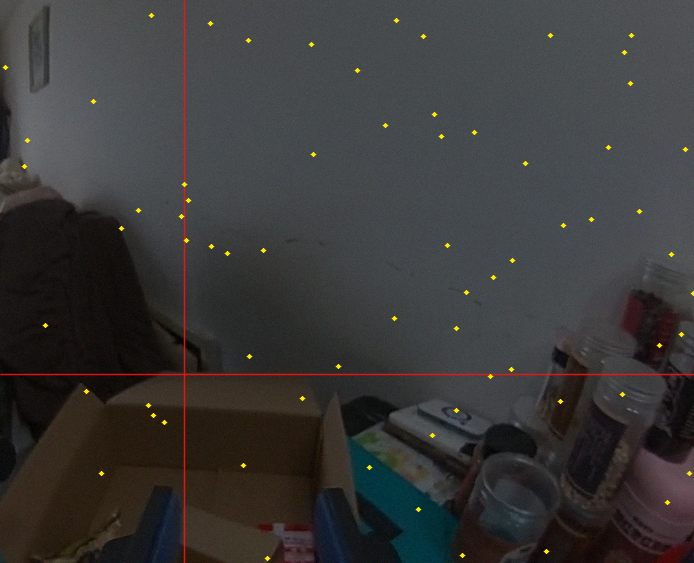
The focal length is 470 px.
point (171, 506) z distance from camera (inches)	4
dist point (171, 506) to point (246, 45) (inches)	33
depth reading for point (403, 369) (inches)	26
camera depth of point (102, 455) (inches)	16
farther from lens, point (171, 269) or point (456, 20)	point (171, 269)
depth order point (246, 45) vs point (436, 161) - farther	point (246, 45)
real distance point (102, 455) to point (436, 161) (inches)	21
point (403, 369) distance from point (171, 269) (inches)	27
